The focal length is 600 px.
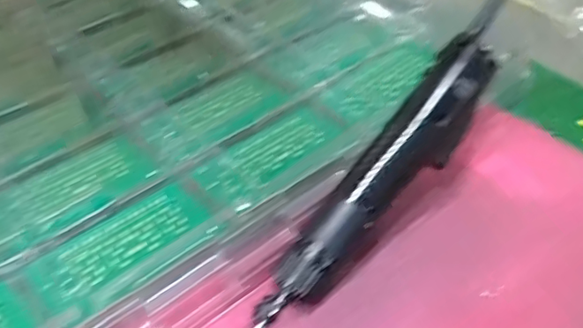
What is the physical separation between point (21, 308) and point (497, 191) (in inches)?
12.45

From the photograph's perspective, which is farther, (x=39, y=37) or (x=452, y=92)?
(x=39, y=37)

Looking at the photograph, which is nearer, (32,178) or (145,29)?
(32,178)

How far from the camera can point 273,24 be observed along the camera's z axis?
0.52m

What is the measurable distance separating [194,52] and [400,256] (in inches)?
9.77

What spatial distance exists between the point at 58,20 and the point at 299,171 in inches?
11.68

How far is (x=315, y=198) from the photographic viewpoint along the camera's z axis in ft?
1.20

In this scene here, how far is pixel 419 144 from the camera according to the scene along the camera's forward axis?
359 millimetres

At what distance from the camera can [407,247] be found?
0.39 metres

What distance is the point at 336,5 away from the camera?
0.54 metres

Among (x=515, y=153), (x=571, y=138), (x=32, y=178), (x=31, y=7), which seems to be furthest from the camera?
(x=31, y=7)

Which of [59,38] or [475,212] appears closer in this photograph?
[475,212]

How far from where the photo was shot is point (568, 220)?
39.9cm

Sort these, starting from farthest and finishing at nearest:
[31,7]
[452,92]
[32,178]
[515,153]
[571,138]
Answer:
[31,7] → [571,138] → [515,153] → [32,178] → [452,92]

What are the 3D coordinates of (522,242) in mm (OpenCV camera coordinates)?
(154, 53, 394)

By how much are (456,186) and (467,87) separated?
3.49 inches

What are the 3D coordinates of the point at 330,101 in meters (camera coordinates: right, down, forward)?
(0.029, -0.047, 0.449)

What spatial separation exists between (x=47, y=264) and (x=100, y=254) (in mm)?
30

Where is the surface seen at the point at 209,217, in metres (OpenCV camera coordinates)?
(-0.051, 0.033, 0.372)

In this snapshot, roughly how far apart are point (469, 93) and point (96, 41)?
0.32 m

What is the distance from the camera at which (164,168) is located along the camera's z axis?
1.340 ft

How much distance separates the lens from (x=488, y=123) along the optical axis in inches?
18.31

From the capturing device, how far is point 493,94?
50.3cm
